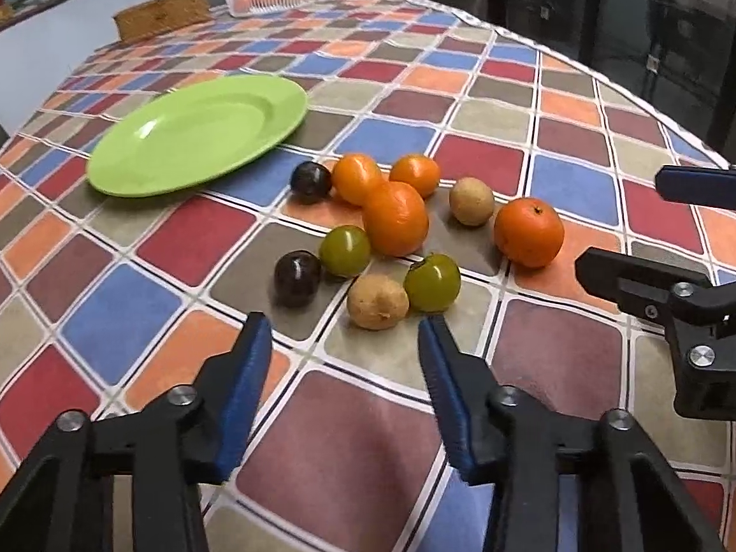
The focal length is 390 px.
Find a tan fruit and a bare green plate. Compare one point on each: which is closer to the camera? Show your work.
Tan fruit: pixel (378, 301), depth ~ 17.2 cm
Bare green plate: pixel (196, 134), depth ~ 35.5 cm
Comparison: 17.2 < 35.5
Closer to the camera: tan fruit
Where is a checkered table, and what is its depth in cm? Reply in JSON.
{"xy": [349, 459], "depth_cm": 13.8}
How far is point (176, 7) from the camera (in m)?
0.837
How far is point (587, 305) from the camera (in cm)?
17.7
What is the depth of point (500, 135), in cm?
31.1
